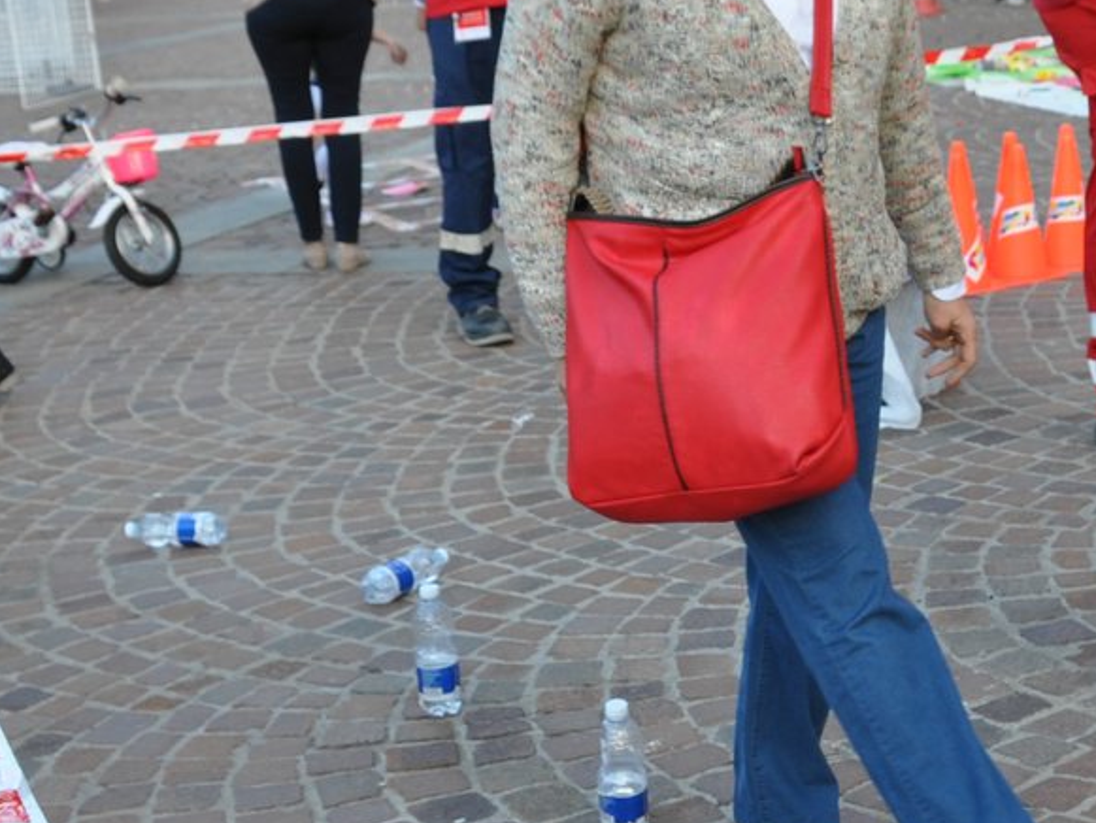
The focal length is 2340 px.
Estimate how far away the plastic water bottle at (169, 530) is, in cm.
614.1
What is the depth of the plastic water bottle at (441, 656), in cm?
487.9
